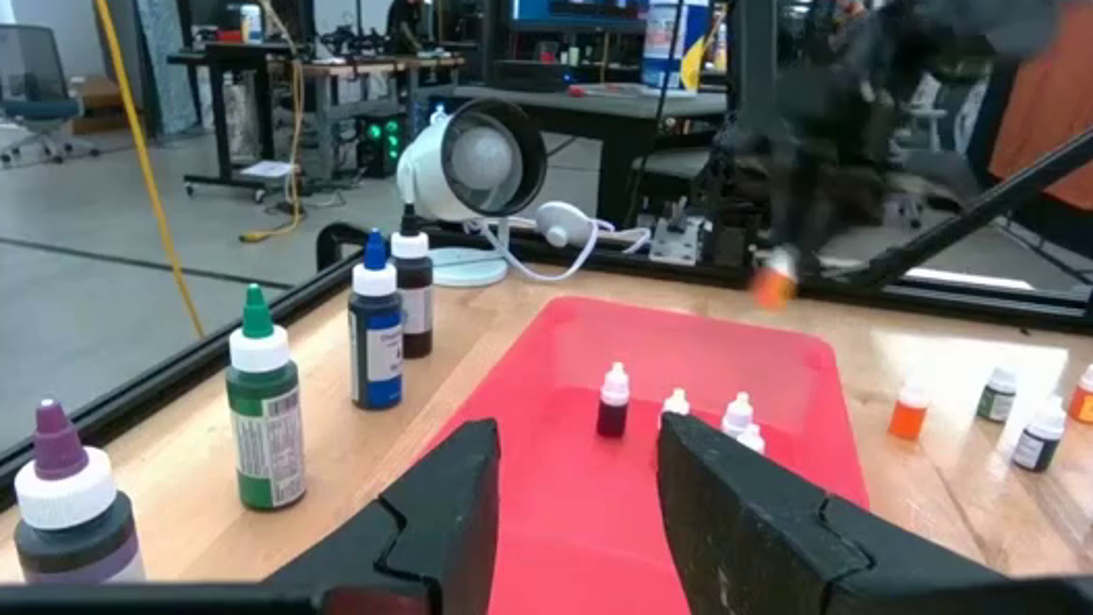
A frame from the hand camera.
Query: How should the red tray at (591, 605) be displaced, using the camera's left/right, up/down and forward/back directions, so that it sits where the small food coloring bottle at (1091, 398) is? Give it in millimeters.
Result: Right by 381 mm, up by 56 mm, forward by 207 mm
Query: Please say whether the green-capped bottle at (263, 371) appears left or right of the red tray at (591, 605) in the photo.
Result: Left
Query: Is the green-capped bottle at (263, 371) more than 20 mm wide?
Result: Yes
